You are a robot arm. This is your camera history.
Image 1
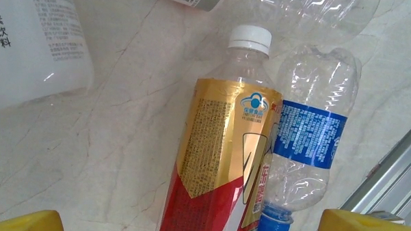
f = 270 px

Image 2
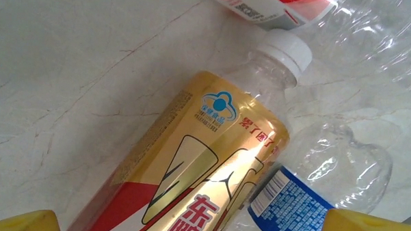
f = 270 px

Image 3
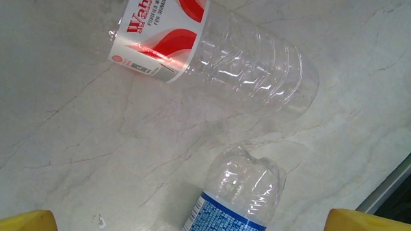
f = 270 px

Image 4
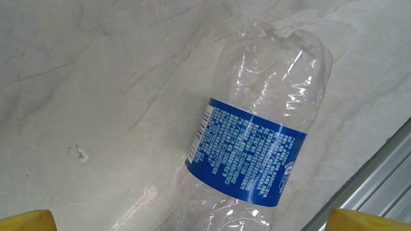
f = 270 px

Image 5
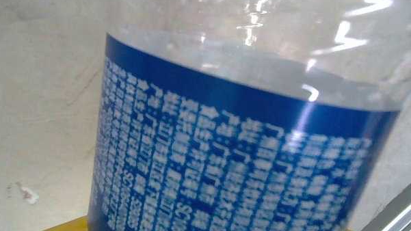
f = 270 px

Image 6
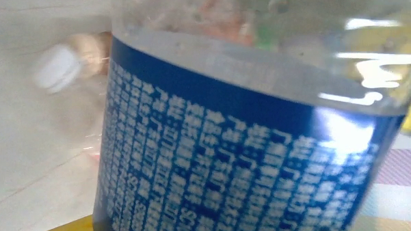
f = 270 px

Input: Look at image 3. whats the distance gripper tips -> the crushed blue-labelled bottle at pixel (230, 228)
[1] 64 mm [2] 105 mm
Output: 2
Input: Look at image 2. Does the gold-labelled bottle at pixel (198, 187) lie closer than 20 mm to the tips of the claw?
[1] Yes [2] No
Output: 2
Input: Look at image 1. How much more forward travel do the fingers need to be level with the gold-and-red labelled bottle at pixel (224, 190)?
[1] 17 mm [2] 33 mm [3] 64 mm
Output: 3
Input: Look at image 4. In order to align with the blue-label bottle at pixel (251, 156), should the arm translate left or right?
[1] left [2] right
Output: 2
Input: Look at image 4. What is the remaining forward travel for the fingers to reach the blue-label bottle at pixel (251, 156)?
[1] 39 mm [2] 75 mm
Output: 1
